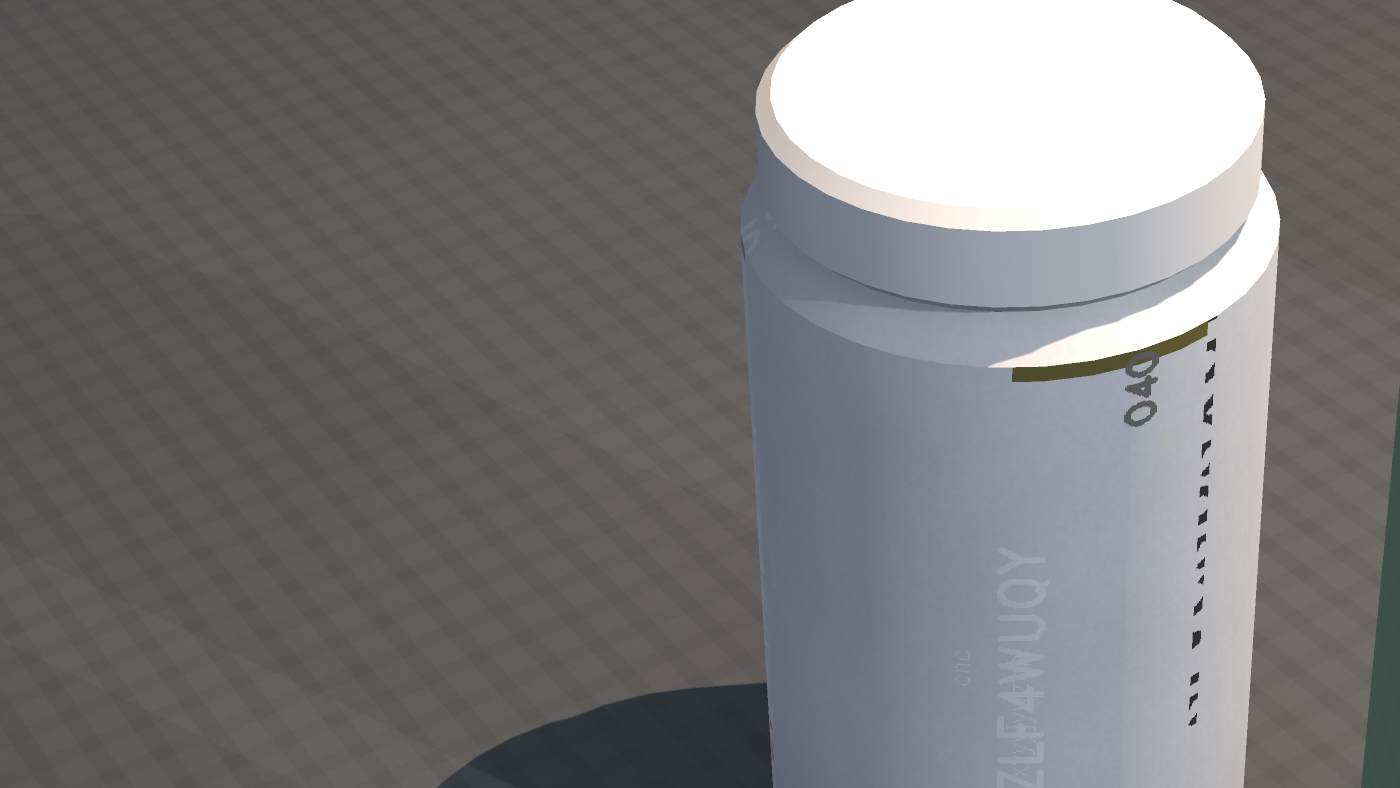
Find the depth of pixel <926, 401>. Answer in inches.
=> 14.7 in
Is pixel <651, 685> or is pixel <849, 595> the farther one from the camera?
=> pixel <651, 685>
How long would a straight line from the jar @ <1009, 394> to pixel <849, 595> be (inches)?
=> 1.7 in
